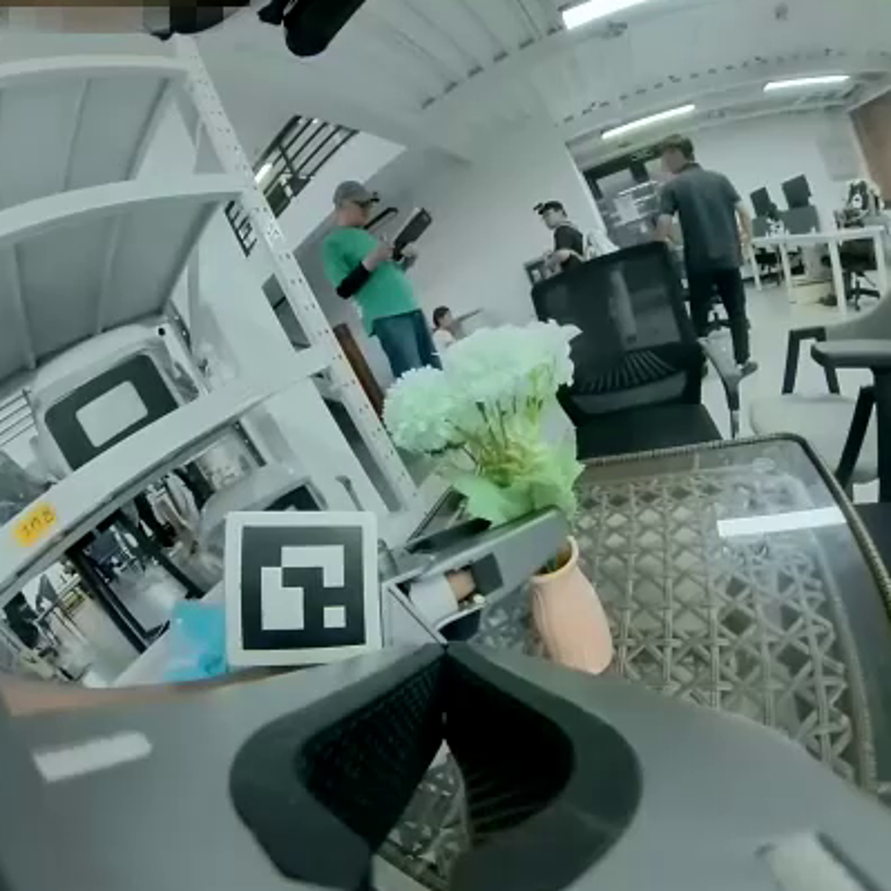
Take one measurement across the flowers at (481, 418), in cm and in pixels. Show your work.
Actual size ≈ 12.0 cm
Endpoints: (479, 331), (485, 518)
Size in the image = √((485 − 479)² + (518 − 331)²) = 187 px
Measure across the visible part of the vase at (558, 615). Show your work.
Actual size ≈ 5.6 cm
Endpoints: (531, 626), (600, 598)
Size in the image = √((600 − 531)² + (626 − 598)²) = 74 px
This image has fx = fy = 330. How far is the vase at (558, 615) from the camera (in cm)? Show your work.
Depth = focal length × actual size ÷ size in the image = 330 × 5.6 ÷ 74 = 25.0 cm
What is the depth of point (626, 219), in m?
4.001
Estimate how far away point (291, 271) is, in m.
0.586
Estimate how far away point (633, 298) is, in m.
0.904
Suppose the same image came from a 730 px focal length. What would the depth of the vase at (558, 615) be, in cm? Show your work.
Depth = focal length × actual size ÷ size in the image = 730 × 5.6 ÷ 74 = 55.2 cm
